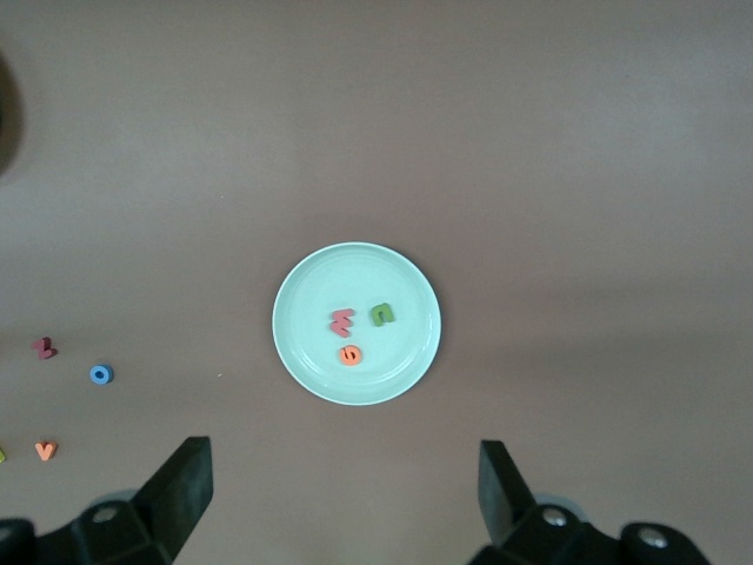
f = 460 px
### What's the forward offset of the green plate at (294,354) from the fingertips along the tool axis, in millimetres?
approx. 387 millimetres

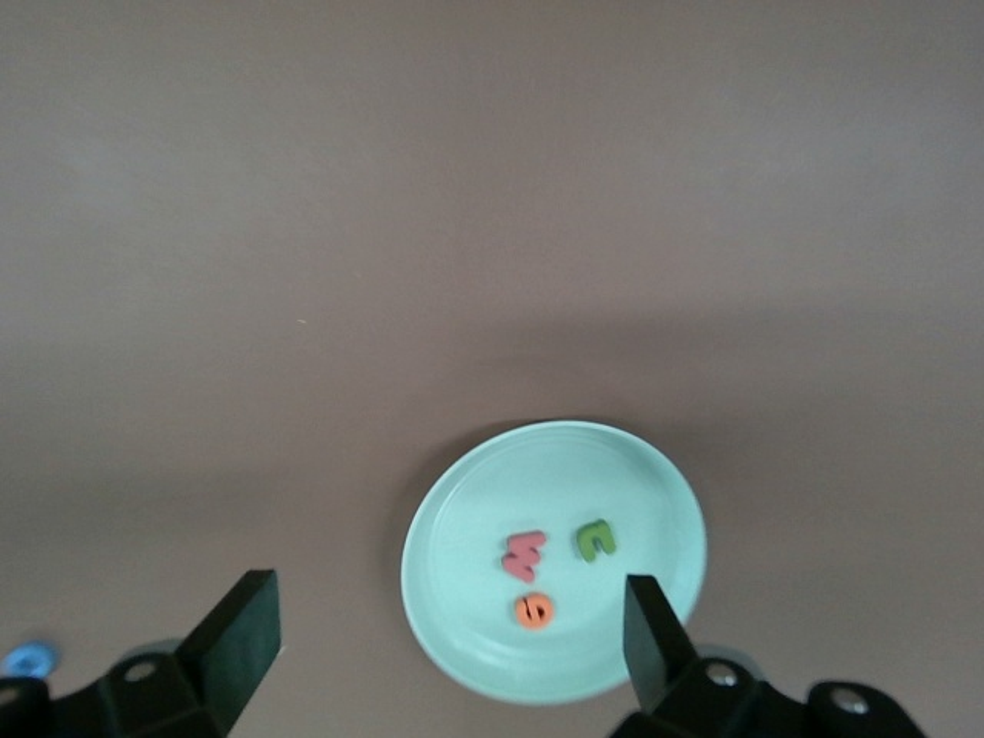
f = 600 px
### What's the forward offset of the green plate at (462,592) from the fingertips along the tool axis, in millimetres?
approx. 218 millimetres

